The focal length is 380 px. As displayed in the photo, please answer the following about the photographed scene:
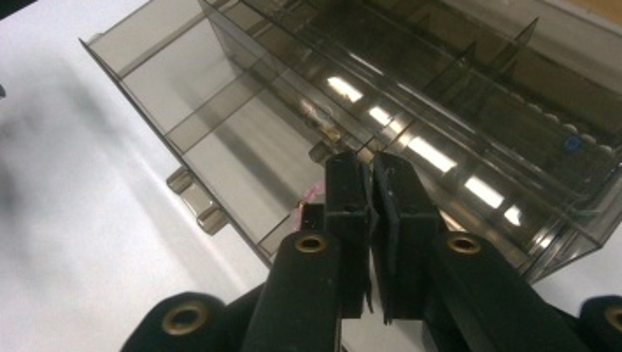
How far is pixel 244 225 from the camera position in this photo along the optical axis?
0.805 ft

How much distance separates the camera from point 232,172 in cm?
26.4

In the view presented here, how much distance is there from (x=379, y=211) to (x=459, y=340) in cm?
3.1

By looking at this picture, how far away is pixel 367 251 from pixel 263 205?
0.174m

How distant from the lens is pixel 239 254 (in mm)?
237

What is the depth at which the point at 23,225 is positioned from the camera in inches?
10.73

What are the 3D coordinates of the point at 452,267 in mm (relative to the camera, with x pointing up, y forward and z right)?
(-16, 64, 24)

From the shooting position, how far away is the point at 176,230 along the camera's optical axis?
0.252 metres

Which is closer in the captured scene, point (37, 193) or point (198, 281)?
point (198, 281)

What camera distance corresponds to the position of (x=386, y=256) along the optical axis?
0.080 meters

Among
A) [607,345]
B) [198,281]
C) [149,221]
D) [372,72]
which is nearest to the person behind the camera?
[607,345]

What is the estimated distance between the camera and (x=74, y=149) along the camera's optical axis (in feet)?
0.972

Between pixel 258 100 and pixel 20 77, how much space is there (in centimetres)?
22.9

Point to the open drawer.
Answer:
(219,119)

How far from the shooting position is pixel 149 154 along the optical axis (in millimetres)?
282

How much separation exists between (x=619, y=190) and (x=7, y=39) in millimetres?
488

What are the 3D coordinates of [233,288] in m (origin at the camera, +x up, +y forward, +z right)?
(-0.066, 0.228, -0.045)

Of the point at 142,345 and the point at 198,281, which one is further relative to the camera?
the point at 198,281
